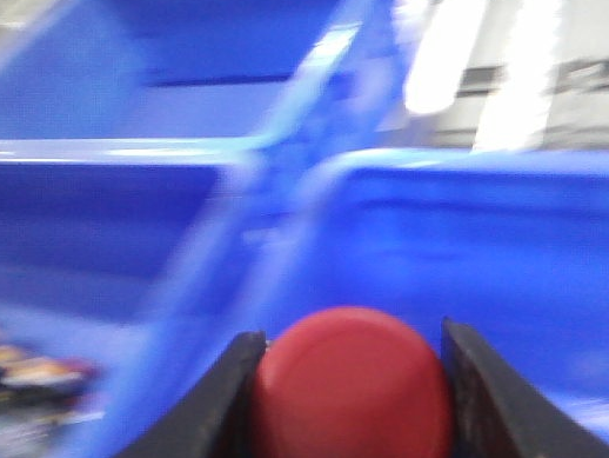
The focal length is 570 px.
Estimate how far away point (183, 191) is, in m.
0.447
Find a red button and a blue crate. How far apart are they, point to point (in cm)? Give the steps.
Red button: pixel (352, 406), depth ≈ 9.2 cm
Blue crate: pixel (260, 50), depth ≈ 71.1 cm
Difference in the image plane ≈ 25.8 cm
Depth difference = 71.1 - 9.2 = 61.9 cm
Straight-line distance = √(difference in the image plane² + depth difference²) = √(25.8² + 61.9²) = 67.1 cm
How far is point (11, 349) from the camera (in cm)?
51.6
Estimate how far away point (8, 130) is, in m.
0.667
